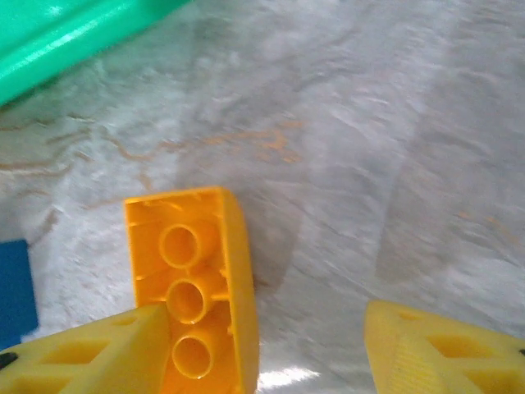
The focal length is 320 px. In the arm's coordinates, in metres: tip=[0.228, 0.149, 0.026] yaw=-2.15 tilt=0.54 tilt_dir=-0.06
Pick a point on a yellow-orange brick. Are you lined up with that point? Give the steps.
Yellow-orange brick: pixel (193, 271)
Spot straight below the gripper: (279, 303)
Error right in the picture ≈ -0.018 m
Error up in the picture ≈ 0.015 m
Picture right, in the arm's axes = (cos(yaw), sin(yaw)) = (cos(-2.15), sin(-2.15)) = (-0.547, -0.837)
Picture up, in the arm's axes = (-sin(yaw), cos(yaw)) = (0.837, -0.547)
Move = error right × picture right + error up × picture up = -0.018 × (-0.547, -0.837) + 0.015 × (0.837, -0.547) = (0.022, 0.007) m
Goal = tip + move = (0.228, 0.149) + (0.022, 0.007) = (0.250, 0.156) m
Distance to move = √(0.022² + 0.007²) = 0.023 m
Lined up (within 0.02 m)? 0.023 ≥ 0.02, so no
